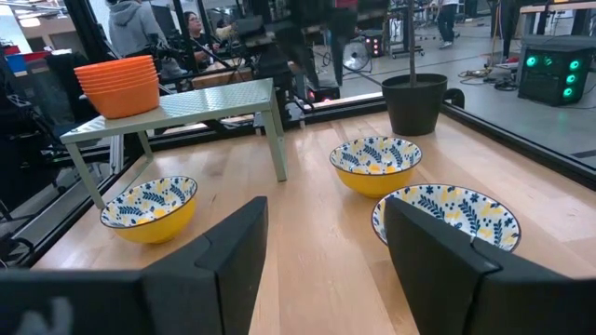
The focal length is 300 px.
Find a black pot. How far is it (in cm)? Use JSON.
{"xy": [414, 102], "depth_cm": 60.6}
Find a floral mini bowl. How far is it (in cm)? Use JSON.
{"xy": [460, 206], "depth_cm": 32.6}
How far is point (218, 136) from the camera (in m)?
0.842
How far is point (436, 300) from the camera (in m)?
0.074
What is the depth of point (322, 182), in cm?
52.9
